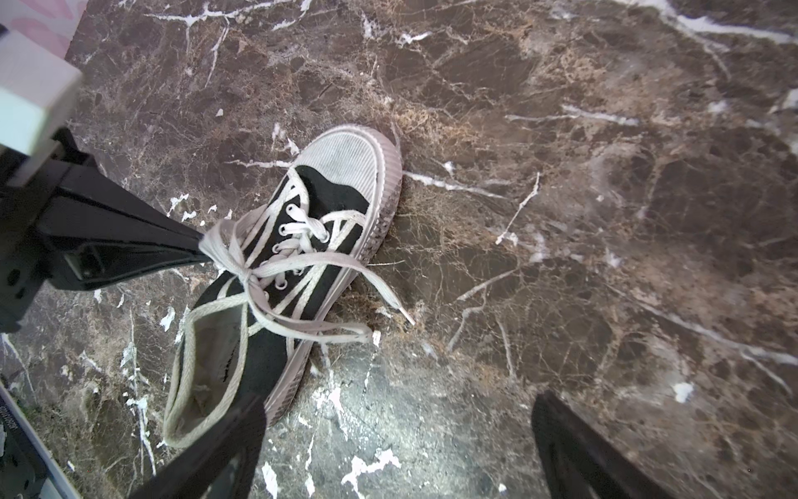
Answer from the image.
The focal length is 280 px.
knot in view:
Yes.
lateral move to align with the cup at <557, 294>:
Cup not visible.
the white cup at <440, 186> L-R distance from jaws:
White cup not visible.
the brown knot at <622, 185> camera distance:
No brown knot in view.
